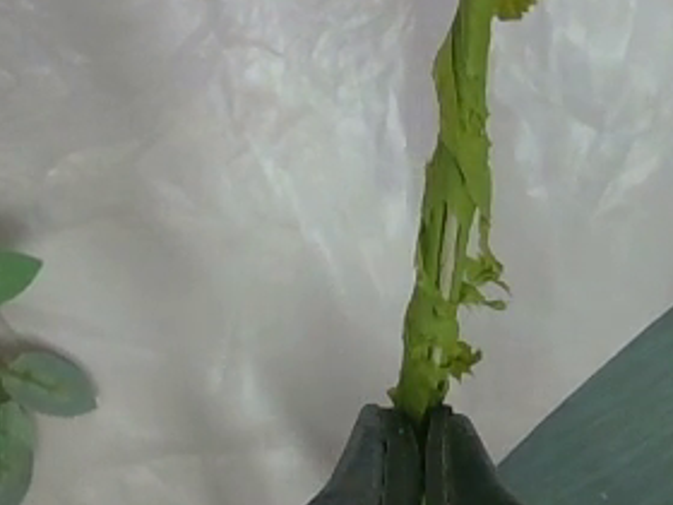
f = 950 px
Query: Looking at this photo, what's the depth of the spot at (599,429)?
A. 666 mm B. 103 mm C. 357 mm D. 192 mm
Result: C. 357 mm
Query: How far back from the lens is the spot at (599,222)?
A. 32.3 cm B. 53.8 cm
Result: A. 32.3 cm
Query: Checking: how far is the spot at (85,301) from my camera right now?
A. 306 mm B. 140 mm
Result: A. 306 mm
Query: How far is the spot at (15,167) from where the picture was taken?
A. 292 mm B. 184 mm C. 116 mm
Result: A. 292 mm
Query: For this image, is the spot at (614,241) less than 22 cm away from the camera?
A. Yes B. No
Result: B. No
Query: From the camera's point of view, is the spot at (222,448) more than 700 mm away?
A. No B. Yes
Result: A. No
